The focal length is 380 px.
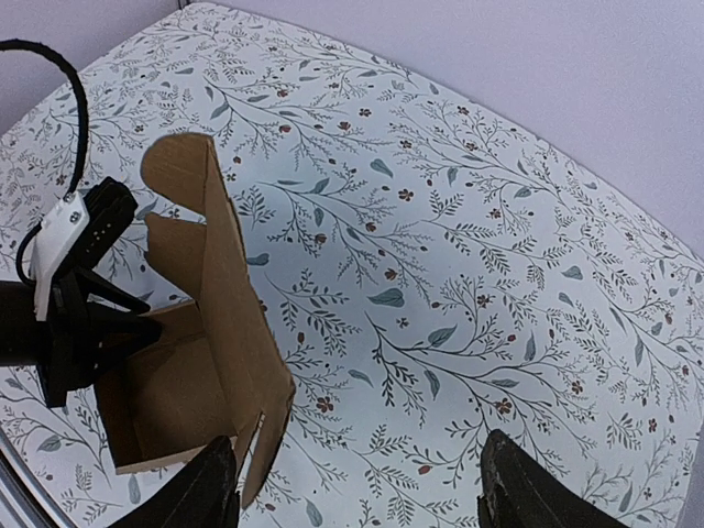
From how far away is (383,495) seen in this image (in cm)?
26.7

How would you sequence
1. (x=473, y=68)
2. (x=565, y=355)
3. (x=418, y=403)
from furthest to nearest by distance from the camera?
(x=473, y=68)
(x=565, y=355)
(x=418, y=403)

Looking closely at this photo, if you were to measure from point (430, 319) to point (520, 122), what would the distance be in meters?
0.351

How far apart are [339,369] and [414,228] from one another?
0.546 feet

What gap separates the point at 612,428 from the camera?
30.3 cm

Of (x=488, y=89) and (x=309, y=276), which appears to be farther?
(x=488, y=89)

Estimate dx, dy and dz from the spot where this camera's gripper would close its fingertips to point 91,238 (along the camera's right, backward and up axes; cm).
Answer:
(-15.4, -8.9, 6.6)

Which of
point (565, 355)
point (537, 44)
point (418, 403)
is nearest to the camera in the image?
point (418, 403)

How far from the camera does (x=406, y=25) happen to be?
18.95 inches

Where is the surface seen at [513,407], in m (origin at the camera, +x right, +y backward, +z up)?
(0.149, -0.310, -0.136)

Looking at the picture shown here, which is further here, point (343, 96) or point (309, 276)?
point (343, 96)

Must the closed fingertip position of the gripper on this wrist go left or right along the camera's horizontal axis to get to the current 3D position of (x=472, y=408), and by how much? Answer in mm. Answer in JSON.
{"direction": "right", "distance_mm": 105}

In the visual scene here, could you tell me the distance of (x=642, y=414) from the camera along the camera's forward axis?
0.311 meters

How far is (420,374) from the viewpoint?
31.9 centimetres

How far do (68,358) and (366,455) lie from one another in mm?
235

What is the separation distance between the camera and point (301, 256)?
1.188ft

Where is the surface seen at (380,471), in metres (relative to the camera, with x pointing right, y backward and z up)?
(0.022, -0.277, -0.173)

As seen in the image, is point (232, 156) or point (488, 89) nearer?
point (232, 156)

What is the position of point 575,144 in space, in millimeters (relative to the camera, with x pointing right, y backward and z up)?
(326, -466, 172)

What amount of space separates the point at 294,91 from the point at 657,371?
1.955ft

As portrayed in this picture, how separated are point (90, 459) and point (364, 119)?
489mm

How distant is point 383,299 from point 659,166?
0.442 m

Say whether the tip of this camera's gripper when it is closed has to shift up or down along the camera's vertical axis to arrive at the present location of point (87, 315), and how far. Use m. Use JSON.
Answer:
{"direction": "up", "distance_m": 0.019}

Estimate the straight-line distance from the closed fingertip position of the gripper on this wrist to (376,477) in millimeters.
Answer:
221

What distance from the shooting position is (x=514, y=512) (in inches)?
2.81

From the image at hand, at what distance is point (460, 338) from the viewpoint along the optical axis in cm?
33.9

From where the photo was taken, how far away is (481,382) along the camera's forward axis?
1.049 ft
